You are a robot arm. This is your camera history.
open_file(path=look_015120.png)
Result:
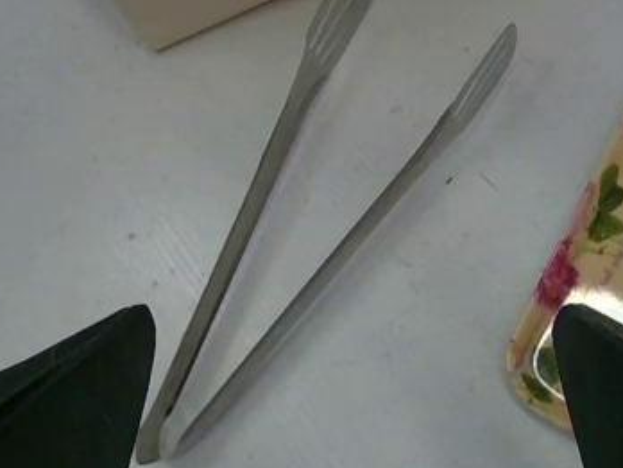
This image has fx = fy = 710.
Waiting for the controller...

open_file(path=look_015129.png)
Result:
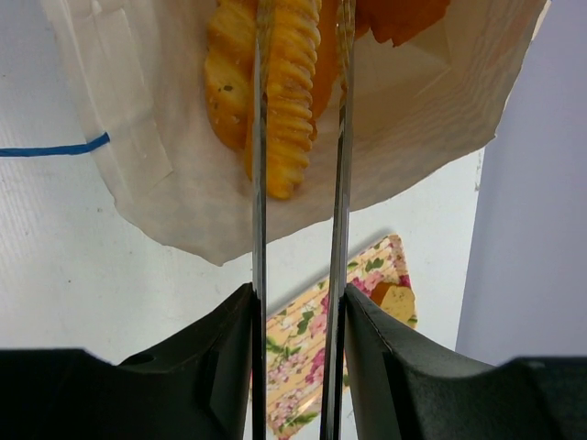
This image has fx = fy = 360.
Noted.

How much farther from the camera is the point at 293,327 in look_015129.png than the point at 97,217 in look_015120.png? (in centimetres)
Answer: 8.1 cm
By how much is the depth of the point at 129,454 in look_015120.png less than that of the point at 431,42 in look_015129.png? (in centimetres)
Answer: 15.9 cm
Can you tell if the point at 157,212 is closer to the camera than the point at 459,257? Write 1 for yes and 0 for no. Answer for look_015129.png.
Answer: 1
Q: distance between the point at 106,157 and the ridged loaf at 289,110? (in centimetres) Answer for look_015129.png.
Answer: 11.2 cm
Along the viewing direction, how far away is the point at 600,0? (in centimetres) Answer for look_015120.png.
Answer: 35.1 cm
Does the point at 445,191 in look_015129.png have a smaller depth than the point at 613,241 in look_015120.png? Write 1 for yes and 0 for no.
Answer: 0
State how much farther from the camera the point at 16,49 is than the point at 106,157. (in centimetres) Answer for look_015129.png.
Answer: 7.2 cm
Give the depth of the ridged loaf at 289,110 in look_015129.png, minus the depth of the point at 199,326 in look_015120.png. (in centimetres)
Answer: -12.8 cm
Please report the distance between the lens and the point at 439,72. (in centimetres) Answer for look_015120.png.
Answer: 36.8 cm
